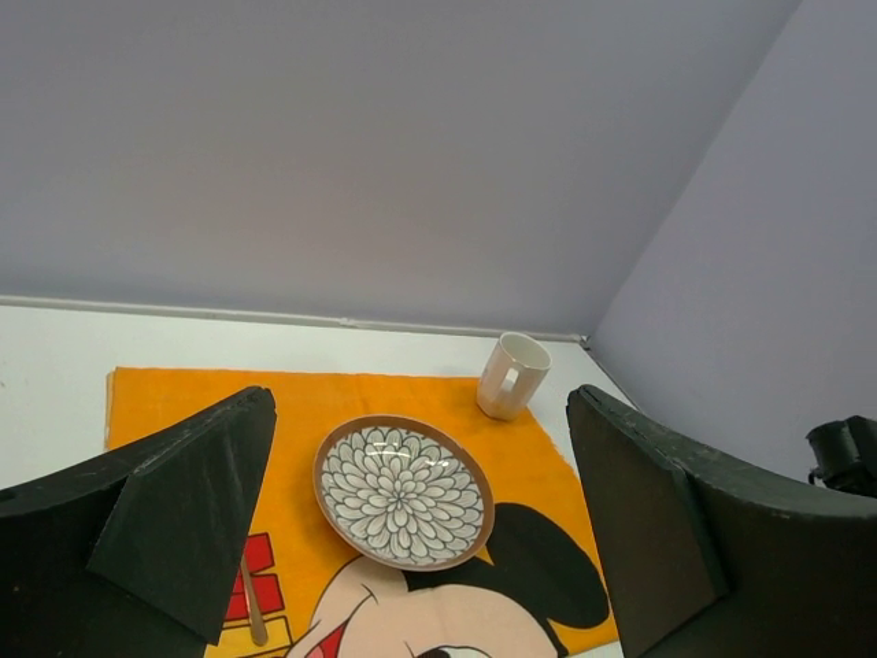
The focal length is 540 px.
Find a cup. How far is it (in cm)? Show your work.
Location: (518, 363)
Endpoints: (489, 414), (532, 339)
Size in pixels = √((532 - 489)² + (414 - 339)²) = 86 px
Actual size ≈ 12.5 cm
Depth = focal length × actual size / size in pixels = 540 × 12.5 / 86 = 78.5 cm
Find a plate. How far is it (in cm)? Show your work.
Location: (406, 496)
Endpoints: (317, 492), (491, 492)
Size in pixels = 491 - 317 = 174 px
Actual size ≈ 19.8 cm
Depth = focal length × actual size / size in pixels = 540 × 19.8 / 174 = 61.4 cm
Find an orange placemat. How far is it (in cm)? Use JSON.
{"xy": [491, 609], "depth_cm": 52.8}
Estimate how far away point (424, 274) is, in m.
0.87
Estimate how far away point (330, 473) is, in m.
0.58
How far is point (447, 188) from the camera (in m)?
0.79
